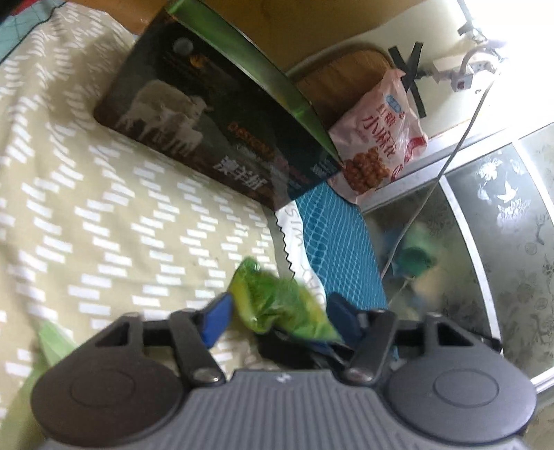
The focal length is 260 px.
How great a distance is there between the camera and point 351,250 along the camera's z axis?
383 millimetres

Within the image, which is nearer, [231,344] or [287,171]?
[231,344]

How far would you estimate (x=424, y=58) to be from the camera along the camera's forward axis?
1.045 feet

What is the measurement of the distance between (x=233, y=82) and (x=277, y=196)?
0.402 ft

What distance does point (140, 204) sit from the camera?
12.8cm

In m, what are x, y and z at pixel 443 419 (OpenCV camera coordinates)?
(0.035, 0.040, 0.038)

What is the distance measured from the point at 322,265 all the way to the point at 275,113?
167 millimetres

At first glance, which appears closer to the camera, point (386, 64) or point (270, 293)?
point (270, 293)

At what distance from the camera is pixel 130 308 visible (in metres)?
0.101

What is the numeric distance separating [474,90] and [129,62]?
64.2 centimetres

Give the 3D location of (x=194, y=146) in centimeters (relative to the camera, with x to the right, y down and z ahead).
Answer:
(-6.0, -6.1, 15.9)

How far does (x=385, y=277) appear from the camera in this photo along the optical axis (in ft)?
2.055

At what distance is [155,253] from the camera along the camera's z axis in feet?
0.411

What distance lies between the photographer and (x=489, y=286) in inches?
17.94

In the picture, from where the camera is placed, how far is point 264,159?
0.187 m

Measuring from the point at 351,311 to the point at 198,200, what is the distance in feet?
0.399

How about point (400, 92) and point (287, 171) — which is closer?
point (287, 171)
